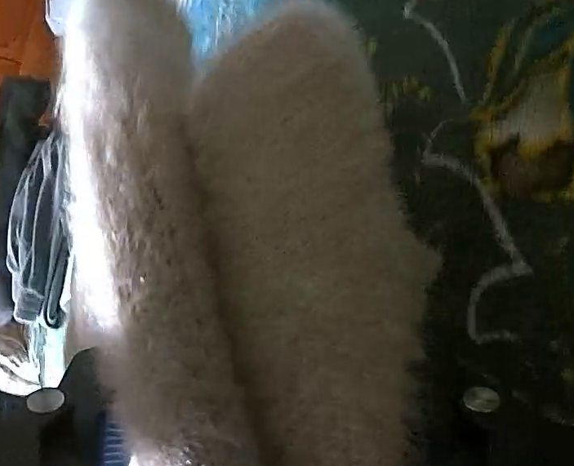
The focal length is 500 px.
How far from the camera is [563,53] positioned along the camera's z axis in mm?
118

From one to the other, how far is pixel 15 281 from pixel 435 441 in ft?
2.05

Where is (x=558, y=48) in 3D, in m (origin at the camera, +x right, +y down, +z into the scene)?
(0.078, -0.050, 0.120)

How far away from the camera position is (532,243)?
0.12 meters

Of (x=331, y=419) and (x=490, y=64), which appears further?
(x=490, y=64)

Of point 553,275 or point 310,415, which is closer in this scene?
point 310,415

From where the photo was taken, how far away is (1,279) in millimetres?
630

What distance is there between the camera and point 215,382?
8.8 centimetres

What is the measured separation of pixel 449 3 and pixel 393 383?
134 mm

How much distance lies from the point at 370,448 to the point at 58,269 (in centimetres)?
53.2

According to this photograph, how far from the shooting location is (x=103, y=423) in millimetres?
83

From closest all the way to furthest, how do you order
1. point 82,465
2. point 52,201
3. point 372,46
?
point 82,465, point 372,46, point 52,201

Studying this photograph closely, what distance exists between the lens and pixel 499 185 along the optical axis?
13.6cm

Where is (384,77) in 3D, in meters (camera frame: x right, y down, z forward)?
(0.038, -0.059, 0.183)

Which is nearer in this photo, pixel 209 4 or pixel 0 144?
pixel 209 4

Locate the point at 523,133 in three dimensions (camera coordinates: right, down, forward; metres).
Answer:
(0.068, -0.027, 0.130)

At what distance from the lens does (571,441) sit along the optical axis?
7.4 centimetres

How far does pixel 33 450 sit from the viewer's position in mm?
67

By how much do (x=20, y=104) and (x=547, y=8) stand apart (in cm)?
71.6

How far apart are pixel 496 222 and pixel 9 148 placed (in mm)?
688

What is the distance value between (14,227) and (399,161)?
588 mm

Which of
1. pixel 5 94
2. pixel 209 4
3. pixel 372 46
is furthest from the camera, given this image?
pixel 5 94

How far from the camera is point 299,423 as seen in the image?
87 mm
